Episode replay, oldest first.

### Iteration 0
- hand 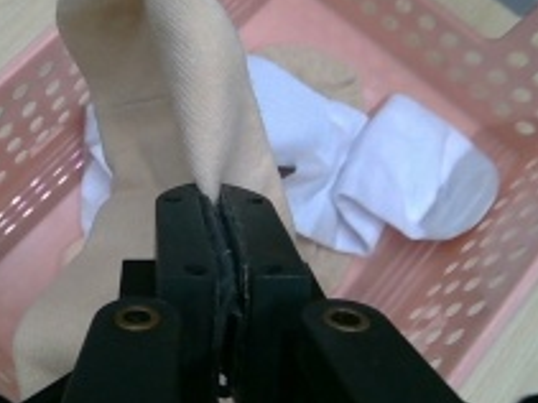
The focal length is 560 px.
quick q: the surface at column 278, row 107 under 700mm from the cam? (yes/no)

yes


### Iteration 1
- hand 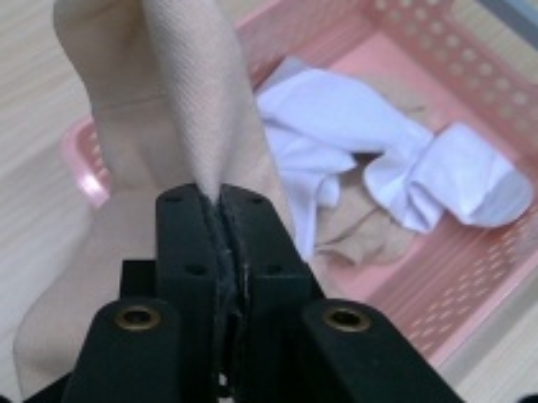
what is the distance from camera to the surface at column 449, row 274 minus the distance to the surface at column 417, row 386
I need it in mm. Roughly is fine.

327mm

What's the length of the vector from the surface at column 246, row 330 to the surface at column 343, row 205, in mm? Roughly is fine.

288mm

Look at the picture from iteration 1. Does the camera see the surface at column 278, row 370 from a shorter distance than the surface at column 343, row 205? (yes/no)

yes

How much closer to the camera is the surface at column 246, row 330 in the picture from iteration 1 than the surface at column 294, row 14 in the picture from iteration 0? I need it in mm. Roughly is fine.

256mm

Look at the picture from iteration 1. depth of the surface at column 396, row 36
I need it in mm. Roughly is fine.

456mm

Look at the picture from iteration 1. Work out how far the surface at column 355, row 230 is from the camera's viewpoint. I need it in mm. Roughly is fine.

372mm

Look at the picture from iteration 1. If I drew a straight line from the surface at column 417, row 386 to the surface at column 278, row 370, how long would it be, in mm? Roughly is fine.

25mm

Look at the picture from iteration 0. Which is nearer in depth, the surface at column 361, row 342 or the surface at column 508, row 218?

the surface at column 361, row 342

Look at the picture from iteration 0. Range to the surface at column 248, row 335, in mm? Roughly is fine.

82mm

